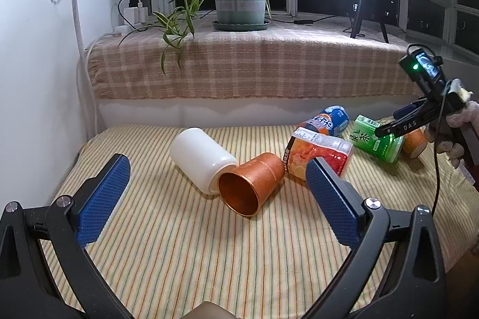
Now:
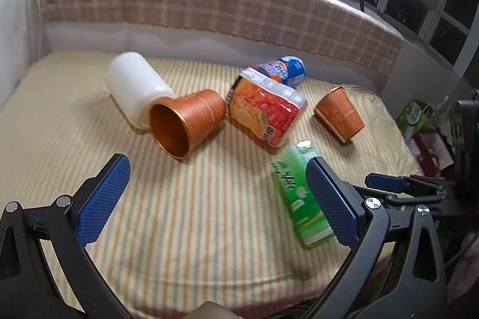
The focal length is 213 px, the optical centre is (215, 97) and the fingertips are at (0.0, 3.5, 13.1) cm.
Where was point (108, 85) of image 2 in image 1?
[174, 158]
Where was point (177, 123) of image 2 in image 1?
[246, 187]
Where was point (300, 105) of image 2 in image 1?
[348, 152]
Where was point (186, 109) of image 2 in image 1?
[252, 173]
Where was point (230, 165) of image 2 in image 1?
[293, 215]
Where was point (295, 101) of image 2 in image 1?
[343, 149]
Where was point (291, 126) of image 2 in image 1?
[343, 171]
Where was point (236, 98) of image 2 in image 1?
[292, 156]
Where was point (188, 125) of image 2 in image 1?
[256, 187]
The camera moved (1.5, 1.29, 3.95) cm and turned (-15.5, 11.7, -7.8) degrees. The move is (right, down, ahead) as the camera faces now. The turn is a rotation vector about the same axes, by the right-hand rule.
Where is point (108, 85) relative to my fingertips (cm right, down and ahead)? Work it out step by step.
Same point in image 1: (174, 158)
Lens distortion: too large to triangulate
Estimated depth: about 27.7 cm
Right of the camera: about -15.3 cm
Down from the camera: about -1.8 cm
Offset = (right, down, depth) - fingertips = (-15.3, -1.8, 27.7) - (0.0, 3.5, 13.1) = (-15.3, -5.3, 14.6) cm
Would closing now pinch that exact spot? no
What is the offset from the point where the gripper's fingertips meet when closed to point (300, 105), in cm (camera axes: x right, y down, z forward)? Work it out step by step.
Same point in image 1: (348, 152)
Lens distortion: too large to triangulate
Estimated depth: about 24.8 cm
Right of the camera: about 10.4 cm
Down from the camera: about 1.0 cm
Offset = (right, down, depth) - fingertips = (10.4, 1.0, 24.8) - (0.0, 3.5, 13.1) = (10.4, -2.5, 11.7) cm
Would closing now pinch that exact spot? no
